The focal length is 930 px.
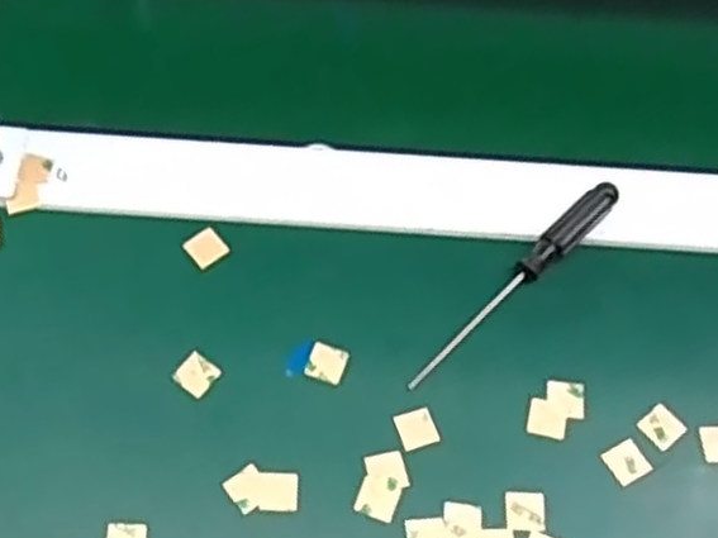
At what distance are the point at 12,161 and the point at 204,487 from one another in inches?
7.11

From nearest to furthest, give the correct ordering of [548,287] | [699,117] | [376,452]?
[376,452] → [548,287] → [699,117]

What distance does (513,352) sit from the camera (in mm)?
407

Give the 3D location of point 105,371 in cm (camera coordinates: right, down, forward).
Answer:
(-10.8, 4.4, 38.5)

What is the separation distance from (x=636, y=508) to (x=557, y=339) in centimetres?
7.7

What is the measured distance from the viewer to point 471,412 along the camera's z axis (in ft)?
1.289

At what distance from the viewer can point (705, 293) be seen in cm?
42.9

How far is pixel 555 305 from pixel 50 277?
0.223 m

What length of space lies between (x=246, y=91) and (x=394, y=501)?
0.244 metres

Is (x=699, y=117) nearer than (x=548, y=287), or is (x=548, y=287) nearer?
(x=548, y=287)

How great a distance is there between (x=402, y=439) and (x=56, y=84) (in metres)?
0.258

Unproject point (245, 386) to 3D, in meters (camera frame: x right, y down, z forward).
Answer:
(-0.048, 0.050, 0.388)

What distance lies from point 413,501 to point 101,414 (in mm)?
134

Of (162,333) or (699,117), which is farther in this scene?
(699,117)

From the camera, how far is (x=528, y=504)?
1.237 feet

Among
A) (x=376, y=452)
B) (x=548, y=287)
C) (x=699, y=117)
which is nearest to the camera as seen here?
(x=376, y=452)

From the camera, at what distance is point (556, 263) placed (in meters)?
0.426

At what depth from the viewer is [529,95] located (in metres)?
0.489

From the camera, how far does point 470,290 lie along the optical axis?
419 millimetres

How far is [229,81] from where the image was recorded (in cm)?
50.6

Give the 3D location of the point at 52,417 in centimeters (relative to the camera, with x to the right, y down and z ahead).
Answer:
(-12.8, 6.2, 37.4)

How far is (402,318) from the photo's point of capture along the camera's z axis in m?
0.411
